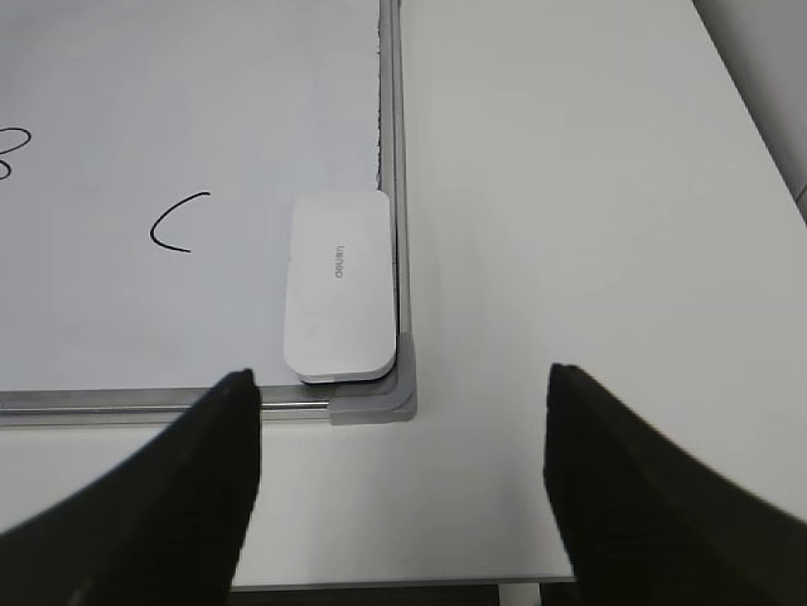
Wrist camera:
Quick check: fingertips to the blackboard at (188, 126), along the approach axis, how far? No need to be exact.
Looking down the gripper's axis, the fingertips are behind the blackboard at (188, 126) by 41 cm.
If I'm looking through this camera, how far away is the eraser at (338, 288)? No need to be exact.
From the viewpoint of this photo, the eraser at (338, 288) is 38 cm away.
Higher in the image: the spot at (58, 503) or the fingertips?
In the image, the fingertips appear higher than the spot at (58, 503).
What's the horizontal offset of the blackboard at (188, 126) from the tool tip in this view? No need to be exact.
I need to move sideways to line up with the blackboard at (188, 126), and the move is 16 cm to the left.
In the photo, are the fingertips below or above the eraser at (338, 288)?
The fingertips appear below the eraser at (338, 288) in the photo.
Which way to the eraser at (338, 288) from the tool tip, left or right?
Relative to the end effector, the eraser at (338, 288) falls on the left.
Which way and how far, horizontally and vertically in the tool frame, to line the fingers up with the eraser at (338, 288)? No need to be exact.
To line the gripper up with the eraser at (338, 288) in its own frame, it should move 3 cm to the left and 9 cm down.
